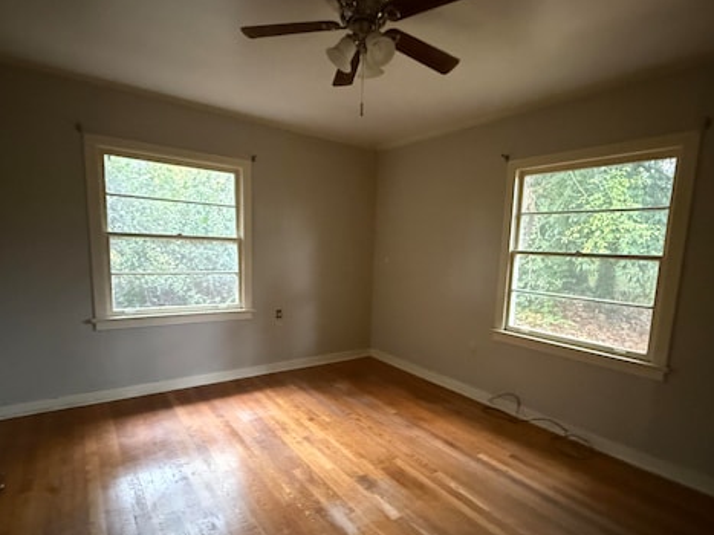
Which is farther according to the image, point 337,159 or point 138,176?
point 337,159

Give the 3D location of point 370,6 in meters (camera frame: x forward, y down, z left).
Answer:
(1.83, -1.14, -0.07)

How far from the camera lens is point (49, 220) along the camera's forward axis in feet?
9.98

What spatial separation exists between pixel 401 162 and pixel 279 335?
2.32 m

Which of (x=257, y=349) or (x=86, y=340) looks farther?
(x=257, y=349)

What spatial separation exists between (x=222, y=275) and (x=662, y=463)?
3.79 metres

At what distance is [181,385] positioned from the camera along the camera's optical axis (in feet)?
11.9

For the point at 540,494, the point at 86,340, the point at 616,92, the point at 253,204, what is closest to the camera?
the point at 540,494

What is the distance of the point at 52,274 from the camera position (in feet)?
10.0

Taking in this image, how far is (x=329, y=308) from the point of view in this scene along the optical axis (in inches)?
179

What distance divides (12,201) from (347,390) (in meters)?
2.93

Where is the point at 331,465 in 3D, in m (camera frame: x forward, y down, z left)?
(2.37, 1.26, 0.16)

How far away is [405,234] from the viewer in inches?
170

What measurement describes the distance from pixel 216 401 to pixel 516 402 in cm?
257

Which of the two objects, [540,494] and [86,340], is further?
[86,340]

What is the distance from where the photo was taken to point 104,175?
325cm

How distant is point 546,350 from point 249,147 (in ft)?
10.6

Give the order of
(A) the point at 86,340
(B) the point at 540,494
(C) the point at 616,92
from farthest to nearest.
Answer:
(A) the point at 86,340, (C) the point at 616,92, (B) the point at 540,494

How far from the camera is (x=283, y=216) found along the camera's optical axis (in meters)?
4.14

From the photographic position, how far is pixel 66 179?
10.1 ft

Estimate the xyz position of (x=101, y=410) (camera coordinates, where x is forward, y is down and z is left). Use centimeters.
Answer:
(312, 115, 201)

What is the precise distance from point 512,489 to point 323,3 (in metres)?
2.80

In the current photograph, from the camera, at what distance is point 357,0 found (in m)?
1.75
